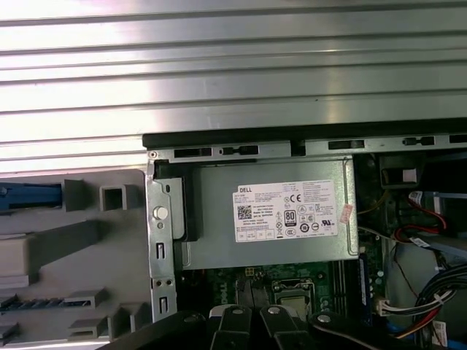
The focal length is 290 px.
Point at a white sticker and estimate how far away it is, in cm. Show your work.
Pixel: (286, 211)
Edge pixels: (233, 214), (335, 207)
Size in pixels = √((335 - 233)² + (214 - 207)²) = 102 px
Real size ≈ 7.7 cm
Depth = focal length · real size / size in pixels = 290 · 7.7 / 102 = 21.9 cm
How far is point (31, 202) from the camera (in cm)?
28.1
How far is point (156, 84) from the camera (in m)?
0.376
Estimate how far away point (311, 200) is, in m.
0.218
